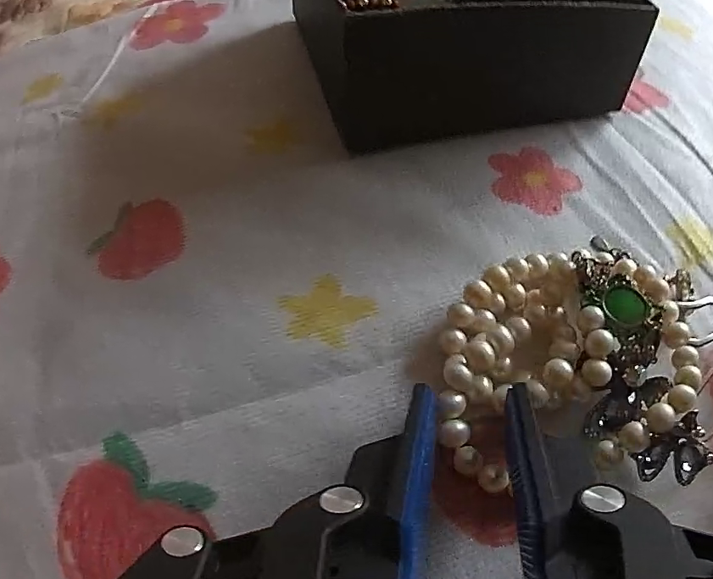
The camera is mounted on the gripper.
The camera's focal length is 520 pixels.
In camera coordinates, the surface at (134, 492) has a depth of 0.123 m.
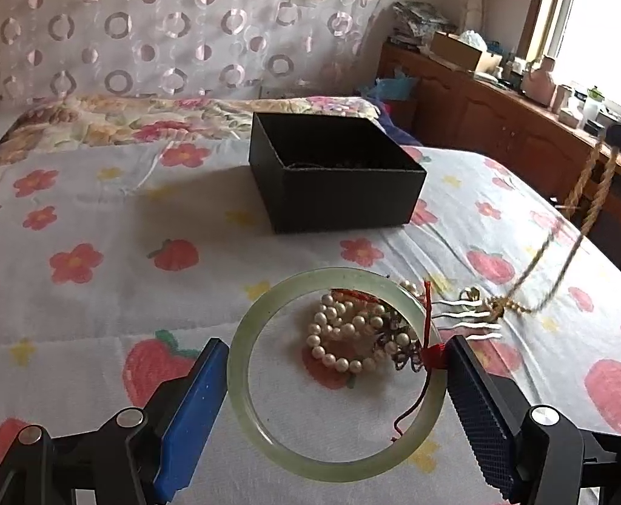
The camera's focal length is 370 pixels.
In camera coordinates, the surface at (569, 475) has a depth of 0.049 m.
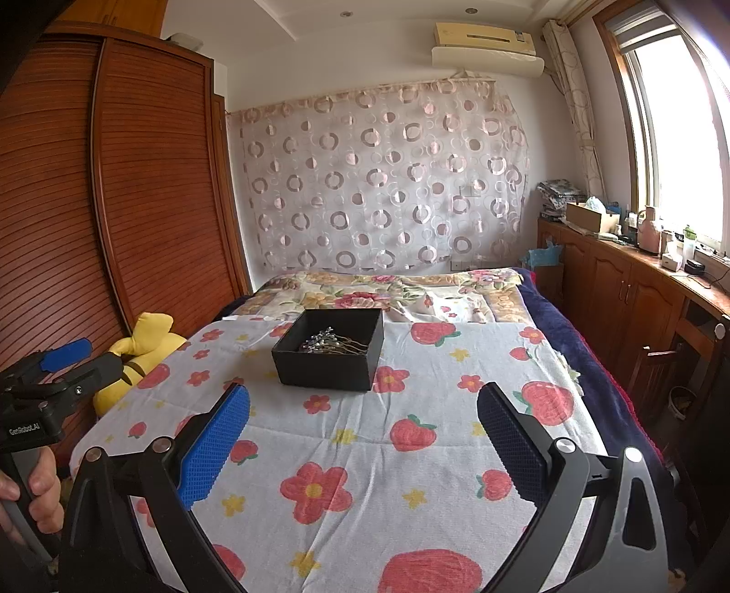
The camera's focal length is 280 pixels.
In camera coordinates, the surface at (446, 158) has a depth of 1.800 m.
